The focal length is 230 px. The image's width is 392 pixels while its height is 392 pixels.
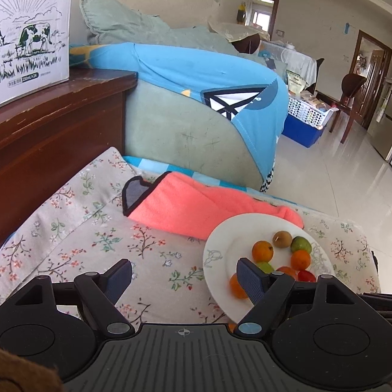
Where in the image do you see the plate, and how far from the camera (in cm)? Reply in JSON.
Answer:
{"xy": [224, 241], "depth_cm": 30.3}

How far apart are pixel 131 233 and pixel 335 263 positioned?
334 mm

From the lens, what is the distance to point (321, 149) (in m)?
1.690

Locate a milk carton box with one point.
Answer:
(3, 51)

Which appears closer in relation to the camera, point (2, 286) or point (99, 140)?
point (2, 286)

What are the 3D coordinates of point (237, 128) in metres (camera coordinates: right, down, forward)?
(0.076, -0.122, 0.390)

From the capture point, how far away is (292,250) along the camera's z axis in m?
0.306

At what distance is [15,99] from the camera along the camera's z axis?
0.211m

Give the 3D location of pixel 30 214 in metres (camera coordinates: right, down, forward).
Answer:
(-0.231, 0.023, 0.254)

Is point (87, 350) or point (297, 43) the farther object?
point (297, 43)

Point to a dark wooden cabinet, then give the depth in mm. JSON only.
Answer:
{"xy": [19, 145], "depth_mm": 205}

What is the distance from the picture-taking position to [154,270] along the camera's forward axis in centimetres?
26.2

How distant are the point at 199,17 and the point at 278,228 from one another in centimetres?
169.7

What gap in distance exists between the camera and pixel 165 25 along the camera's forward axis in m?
0.837

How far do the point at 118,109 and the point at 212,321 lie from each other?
0.400 meters

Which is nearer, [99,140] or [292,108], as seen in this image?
[99,140]

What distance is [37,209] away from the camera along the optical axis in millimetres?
264

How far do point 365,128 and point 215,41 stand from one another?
3.771 metres

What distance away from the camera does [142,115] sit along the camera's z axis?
1.441 feet

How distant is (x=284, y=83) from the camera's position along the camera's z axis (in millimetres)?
348

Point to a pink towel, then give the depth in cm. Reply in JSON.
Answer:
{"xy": [203, 208], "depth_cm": 33.4}
